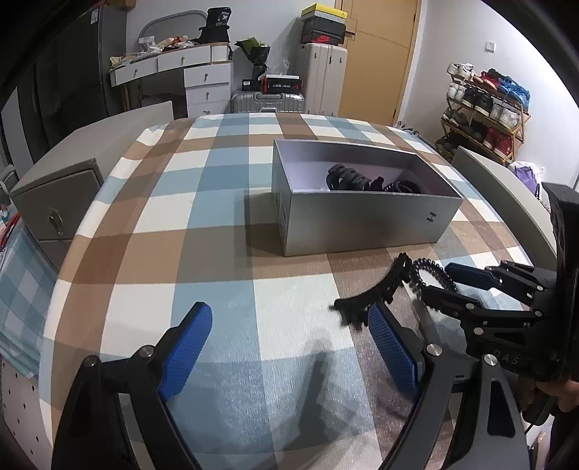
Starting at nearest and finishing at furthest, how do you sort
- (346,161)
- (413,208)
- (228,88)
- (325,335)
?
(325,335), (413,208), (346,161), (228,88)

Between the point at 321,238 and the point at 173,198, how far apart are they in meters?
0.176

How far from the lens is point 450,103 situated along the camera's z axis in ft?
3.723

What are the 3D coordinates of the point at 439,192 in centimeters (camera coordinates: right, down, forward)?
(16.7, -6.1, 20.4)

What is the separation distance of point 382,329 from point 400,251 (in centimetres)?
13.2

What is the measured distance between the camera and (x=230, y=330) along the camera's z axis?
139 millimetres

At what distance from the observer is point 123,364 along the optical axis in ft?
0.191

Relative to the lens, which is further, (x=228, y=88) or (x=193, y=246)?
(x=228, y=88)

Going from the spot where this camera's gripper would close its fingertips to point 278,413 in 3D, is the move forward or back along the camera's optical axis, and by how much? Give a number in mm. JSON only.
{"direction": "back", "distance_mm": 26}

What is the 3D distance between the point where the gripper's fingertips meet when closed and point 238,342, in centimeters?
4.4

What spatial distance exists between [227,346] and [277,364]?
0.035m

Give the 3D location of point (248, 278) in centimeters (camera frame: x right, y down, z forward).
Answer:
(-3.2, 2.4, 16.8)

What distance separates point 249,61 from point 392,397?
6.950ft

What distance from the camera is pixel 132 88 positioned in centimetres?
118.9

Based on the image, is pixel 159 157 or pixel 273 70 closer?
pixel 159 157

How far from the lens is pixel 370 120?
2013 mm

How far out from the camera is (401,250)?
0.203 meters

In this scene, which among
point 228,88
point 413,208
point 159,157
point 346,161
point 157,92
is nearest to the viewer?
point 413,208

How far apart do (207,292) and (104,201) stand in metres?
0.217

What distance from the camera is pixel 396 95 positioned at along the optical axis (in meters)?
1.773

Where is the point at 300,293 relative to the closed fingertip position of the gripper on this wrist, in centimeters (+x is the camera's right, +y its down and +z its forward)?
(0.8, 0.0, 3.3)

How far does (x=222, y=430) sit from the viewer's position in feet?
0.306

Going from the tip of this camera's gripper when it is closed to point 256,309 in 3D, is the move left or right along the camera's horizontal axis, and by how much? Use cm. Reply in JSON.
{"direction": "left", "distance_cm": 2.3}

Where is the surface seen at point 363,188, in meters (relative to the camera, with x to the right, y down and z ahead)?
(0.070, -0.056, 0.200)

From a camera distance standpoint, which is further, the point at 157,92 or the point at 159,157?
the point at 157,92

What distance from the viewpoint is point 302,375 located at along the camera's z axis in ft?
0.403

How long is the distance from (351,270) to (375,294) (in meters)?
0.032
